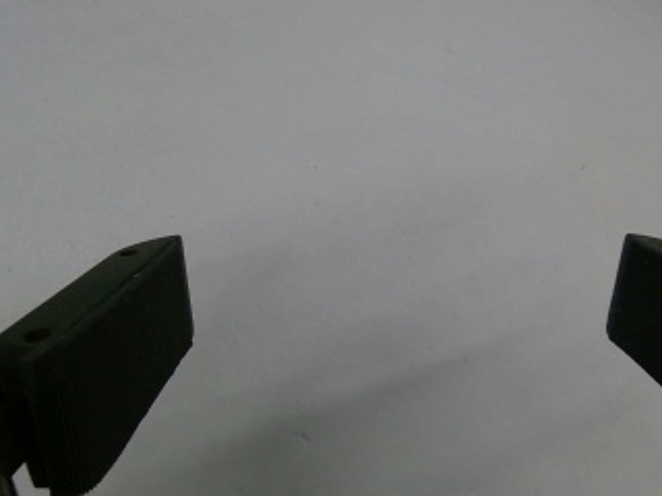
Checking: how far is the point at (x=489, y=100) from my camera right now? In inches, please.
7.4

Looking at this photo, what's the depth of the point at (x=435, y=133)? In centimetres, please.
17.8

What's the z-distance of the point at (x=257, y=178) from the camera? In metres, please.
0.163

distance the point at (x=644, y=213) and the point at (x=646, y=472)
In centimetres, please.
9.5

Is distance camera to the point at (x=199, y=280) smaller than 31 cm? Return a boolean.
true

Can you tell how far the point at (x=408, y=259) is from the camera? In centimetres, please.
15.1

